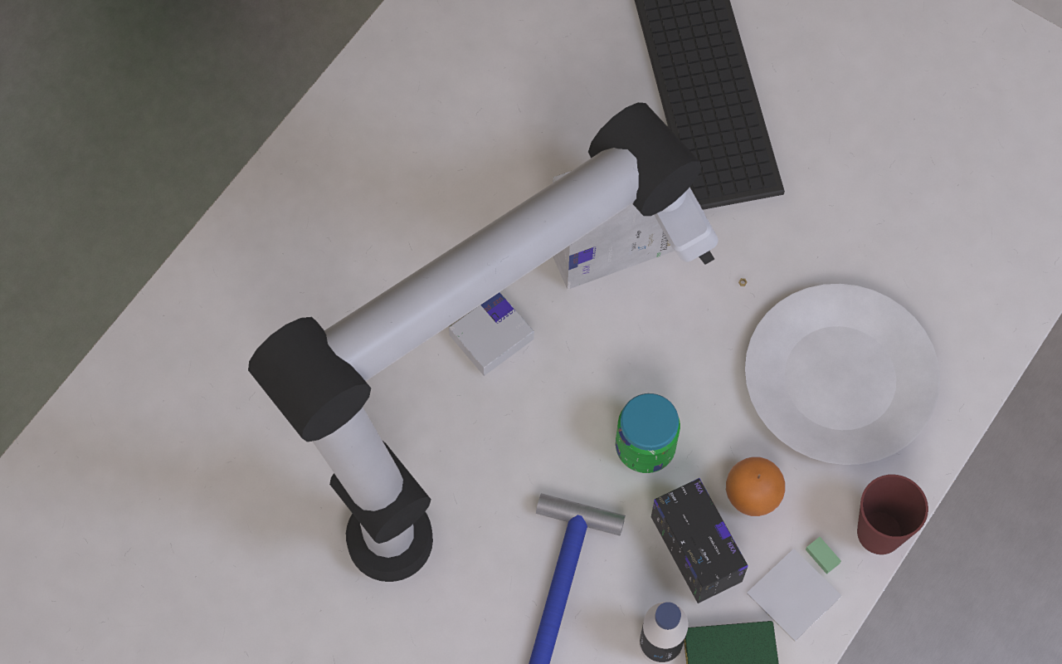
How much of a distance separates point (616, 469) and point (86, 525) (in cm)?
67.5

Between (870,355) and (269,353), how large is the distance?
1.002 metres

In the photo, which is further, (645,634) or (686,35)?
(686,35)

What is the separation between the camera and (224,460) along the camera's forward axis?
2586 millimetres

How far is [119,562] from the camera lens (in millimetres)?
2533

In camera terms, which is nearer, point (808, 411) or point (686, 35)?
point (808, 411)

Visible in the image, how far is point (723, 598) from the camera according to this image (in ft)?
8.261

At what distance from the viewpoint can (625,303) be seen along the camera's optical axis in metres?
2.673

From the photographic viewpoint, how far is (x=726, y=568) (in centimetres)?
245.7

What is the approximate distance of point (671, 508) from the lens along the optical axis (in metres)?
2.486

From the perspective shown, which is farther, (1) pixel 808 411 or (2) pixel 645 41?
(2) pixel 645 41

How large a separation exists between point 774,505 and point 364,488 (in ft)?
1.870

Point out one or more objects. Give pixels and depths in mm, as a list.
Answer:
- cup [890, 513]: 2552 mm
- hammer [567, 563]: 2508 mm

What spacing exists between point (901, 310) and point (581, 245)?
438 mm

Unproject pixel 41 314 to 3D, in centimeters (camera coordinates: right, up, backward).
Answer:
(-83.9, 3.1, -346.2)

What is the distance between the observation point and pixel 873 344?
2.648m

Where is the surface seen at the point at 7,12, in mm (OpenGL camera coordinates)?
(-958, 586, -3695)

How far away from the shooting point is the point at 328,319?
266.2 centimetres
